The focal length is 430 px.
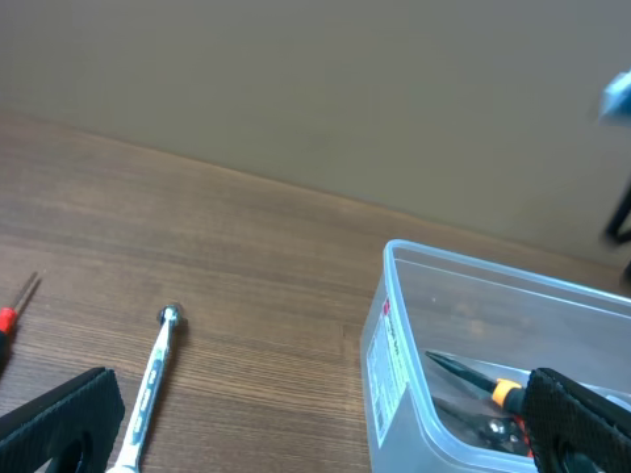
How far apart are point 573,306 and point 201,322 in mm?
315

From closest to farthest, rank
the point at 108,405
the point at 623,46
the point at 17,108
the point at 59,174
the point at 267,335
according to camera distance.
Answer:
the point at 108,405
the point at 267,335
the point at 59,174
the point at 623,46
the point at 17,108

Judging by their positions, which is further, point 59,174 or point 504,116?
point 504,116

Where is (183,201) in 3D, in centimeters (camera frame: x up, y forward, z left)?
(4.0, 49.2, 15.1)

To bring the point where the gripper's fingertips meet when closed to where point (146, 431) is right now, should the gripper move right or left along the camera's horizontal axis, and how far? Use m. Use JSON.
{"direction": "left", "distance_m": 0.099}

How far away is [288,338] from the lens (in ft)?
1.158

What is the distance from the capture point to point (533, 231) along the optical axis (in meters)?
0.655

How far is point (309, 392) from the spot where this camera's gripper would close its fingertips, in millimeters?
230

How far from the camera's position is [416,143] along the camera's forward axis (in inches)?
23.02

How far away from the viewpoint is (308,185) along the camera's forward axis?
0.619 metres

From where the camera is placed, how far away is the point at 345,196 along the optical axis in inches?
24.68

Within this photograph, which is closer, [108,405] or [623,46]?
[108,405]

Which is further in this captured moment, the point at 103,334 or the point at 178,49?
the point at 178,49

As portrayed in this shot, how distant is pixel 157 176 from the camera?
1.730 feet

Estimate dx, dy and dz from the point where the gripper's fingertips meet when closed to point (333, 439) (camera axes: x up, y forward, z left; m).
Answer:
(-0.101, 0.188, -0.010)

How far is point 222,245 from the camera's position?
0.442m

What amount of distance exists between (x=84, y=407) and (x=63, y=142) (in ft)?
1.803

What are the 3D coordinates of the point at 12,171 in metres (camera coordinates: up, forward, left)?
(0.068, 0.451, 0.317)

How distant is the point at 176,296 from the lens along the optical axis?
35.9cm

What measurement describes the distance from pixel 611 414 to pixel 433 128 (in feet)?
1.788

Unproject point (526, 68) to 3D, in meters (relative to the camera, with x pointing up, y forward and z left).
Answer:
(0.213, 0.531, -0.267)

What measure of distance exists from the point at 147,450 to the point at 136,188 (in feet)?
1.051

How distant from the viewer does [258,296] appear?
1.269 feet

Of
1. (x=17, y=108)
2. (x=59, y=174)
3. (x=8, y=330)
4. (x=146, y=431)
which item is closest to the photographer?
(x=146, y=431)

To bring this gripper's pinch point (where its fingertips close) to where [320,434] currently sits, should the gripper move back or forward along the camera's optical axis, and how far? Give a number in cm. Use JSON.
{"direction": "forward", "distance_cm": 18.8}

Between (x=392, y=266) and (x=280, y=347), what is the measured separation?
0.114 metres

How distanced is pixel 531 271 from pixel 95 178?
57.7 centimetres
